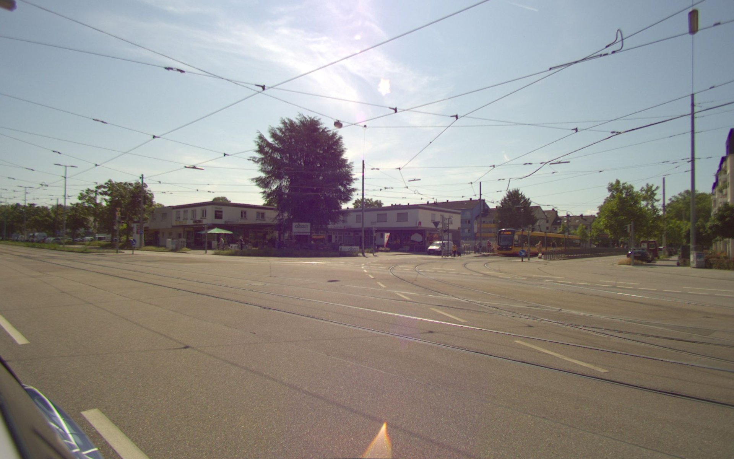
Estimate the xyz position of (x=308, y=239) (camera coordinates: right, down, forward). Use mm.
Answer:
(-7404, 1530, 53495)

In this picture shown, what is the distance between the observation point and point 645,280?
18920 mm

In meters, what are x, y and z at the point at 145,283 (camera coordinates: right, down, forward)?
(-7.60, 1.90, 13.41)

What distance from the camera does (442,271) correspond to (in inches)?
866

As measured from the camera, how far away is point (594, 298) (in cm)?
1115

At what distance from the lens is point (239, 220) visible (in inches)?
2355

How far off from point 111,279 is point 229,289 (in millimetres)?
6456

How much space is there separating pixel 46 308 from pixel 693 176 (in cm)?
3600

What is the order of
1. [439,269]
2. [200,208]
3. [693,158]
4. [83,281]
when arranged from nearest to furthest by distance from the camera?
[83,281] < [439,269] < [693,158] < [200,208]

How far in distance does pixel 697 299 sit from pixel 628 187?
89.0 feet

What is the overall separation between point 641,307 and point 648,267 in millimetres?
26985

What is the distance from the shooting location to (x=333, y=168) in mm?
52085

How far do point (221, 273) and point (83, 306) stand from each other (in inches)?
379

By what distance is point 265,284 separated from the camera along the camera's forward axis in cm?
1334

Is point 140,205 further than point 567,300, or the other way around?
point 140,205

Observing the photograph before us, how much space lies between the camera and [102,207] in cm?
6551

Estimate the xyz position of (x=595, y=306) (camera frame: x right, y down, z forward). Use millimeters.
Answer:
(5911, 1910, 9616)

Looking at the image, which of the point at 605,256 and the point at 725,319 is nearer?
the point at 725,319

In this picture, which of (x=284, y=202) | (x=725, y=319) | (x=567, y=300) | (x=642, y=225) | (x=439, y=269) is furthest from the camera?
(x=284, y=202)

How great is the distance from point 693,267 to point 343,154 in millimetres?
41656

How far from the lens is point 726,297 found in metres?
12.4

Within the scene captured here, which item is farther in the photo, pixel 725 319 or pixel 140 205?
pixel 140 205

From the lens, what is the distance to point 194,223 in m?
59.7
